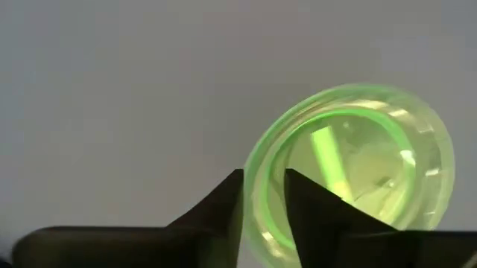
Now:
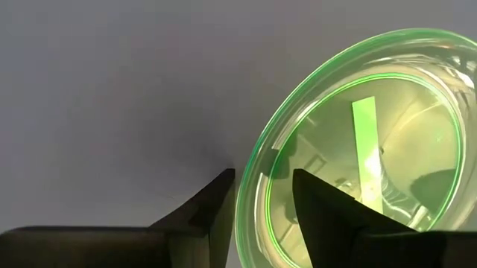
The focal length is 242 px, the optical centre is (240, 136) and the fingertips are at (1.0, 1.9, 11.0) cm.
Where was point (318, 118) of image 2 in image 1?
[296, 140]
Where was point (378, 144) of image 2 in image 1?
[339, 157]
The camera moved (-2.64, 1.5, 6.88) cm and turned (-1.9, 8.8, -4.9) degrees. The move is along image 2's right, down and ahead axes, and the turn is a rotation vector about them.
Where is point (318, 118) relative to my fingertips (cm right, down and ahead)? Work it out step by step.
Match in image 1: (296, 140)
Lens distortion: small
Corrected for the turn = (296, 140) rotated by (1.9, -8.8, 4.9) degrees = (258, 135)
Parallax in x = 258 − 318 = -60 px
Pixels from centre = 258 − 240 = 18 px
Depth = (focal length × move right − pixels from centre × move ahead) / parallax = (242 × (-2.64) − 18 × 6.88) / (-60) = (-638.88 − 123.84) / (-60) = -762.72 / (-60) = 12.7 cm
Right of the camera = (x − centre x) × depth / focal length = (318 − 240) × 12.7 / 242 = 4.1 cm
Down from the camera = (y − centre y) × depth / focal length = (118 − 136) × 12.7 / 242 = -0.9 cm
Offset = (right, down, depth) − fingertips = (4.1, -0.9, 12.7) − (1.0, 1.9, 11.0) = (3.1, -2.8, 1.7) cm
Between the fingers? no
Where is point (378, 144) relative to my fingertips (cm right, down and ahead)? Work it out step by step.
Match in image 1: (339, 157)
Lens distortion: small
Corrected for the turn = (339, 157) rotated by (1.9, -8.8, 4.9) degrees = (296, 155)
Parallax in x = 296 − 378 = -82 px
Pixels from centre = 296 − 240 = 56 px
Depth = (focal length × move right − pixels from centre × move ahead) / parallax = (242 × (-2.64) − 56 × 6.88) / (-82) = (-638.88 − 385.28) / (-82) = -1024.16 / (-82) = 12.5 cm
Right of the camera = (x − centre x) × depth / focal length = (378 − 240) × 12.5 / 242 = 7.1 cm
Down from the camera = (y − centre y) × depth / focal length = (144 − 136) × 12.5 / 242 = 0.4 cm
Offset = (right, down, depth) − fingertips = (7.1, 0.4, 12.5) − (1.0, 1.9, 11.0) = (6.1, -1.5, 1.5) cm
Between the fingers? no
